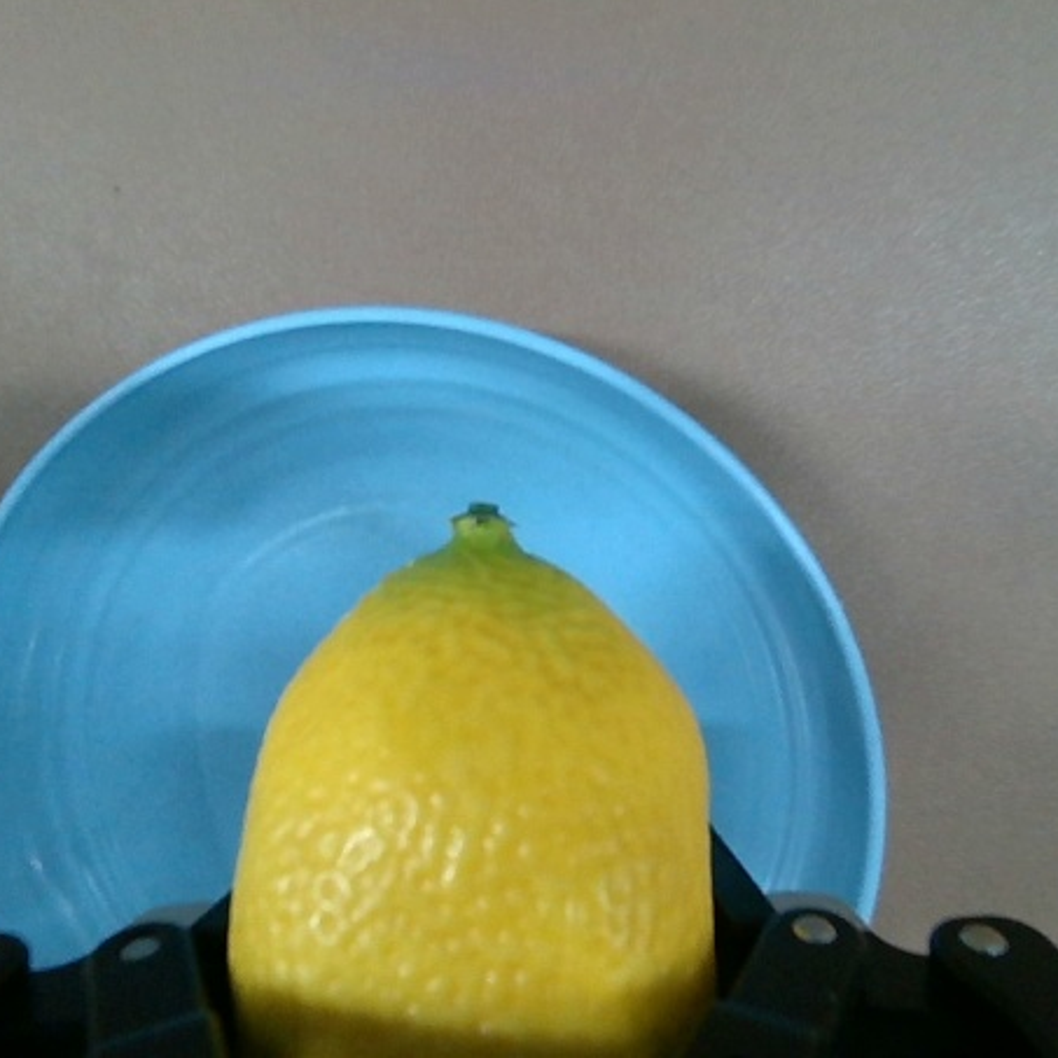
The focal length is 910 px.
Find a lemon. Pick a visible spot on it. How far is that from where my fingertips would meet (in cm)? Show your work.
Where the fingertips would meet: pixel (511, 830), depth ≈ 16.4 cm
Lemon: pixel (475, 872), depth ≈ 9.1 cm
Forward = object depth - fingertip depth = 9.1 - 16.4 = -7.3 cm
Right of the fingertips ≈ 0.1 cm
Down from the fingertips ≈ -2.2 cm
Straight-line distance = √(forward² + right² + down²) = √((-7.3)² + 0.1² + (-2.2)²) = 7.6 cm
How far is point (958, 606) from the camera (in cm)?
19.2
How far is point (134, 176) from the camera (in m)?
0.199
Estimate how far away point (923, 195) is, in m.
0.182
